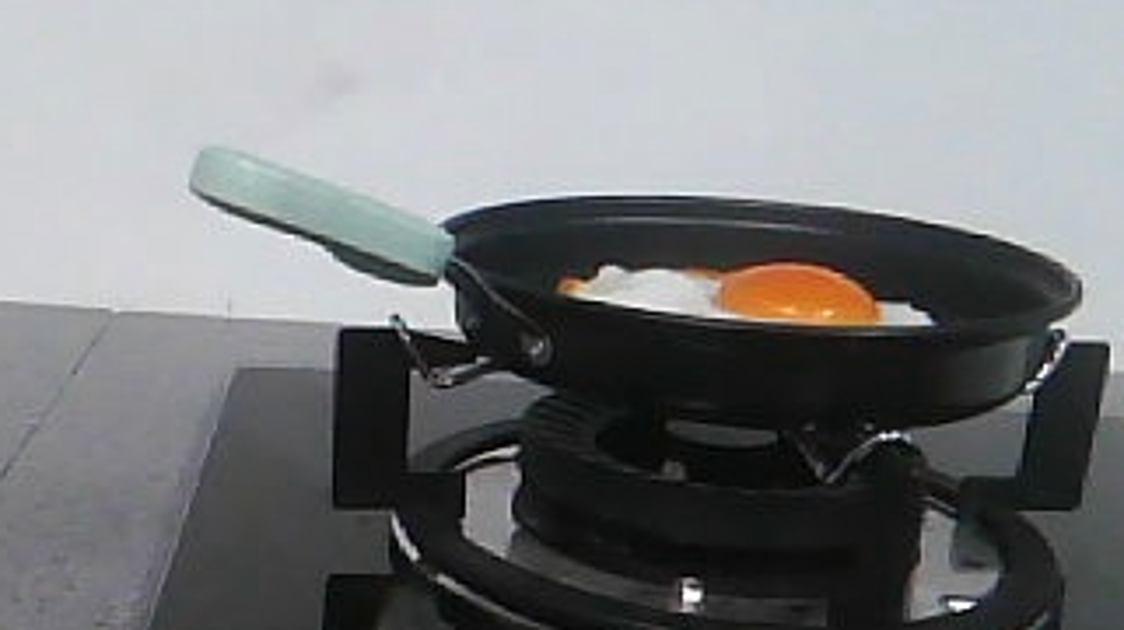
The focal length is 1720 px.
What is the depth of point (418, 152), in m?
0.73
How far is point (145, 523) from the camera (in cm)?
49.4
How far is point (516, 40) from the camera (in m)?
0.71
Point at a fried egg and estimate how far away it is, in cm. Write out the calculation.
Location: (744, 292)
Endpoints: (558, 284), (876, 296)
Size in the image = √((876 - 558)² + (296 - 284)²) = 318 px
Physical size ≈ 8.4 cm
Distance from the camera = focal length · physical size / size in the image = 1720 · 8.4 / 318 = 45.4 cm
